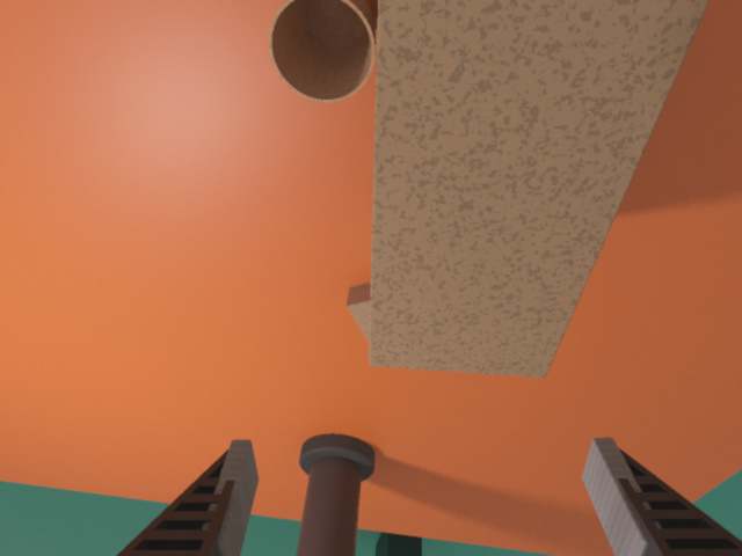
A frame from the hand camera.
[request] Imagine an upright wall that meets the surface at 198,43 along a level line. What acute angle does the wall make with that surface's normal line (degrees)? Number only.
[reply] 0
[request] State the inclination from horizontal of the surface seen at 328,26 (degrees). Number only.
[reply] 0
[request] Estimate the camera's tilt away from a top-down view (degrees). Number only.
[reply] 43
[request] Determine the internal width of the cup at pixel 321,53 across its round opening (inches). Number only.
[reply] 1.8
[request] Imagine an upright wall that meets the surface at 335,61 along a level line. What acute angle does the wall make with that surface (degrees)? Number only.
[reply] 10
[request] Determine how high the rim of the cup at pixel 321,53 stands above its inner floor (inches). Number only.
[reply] 2.1
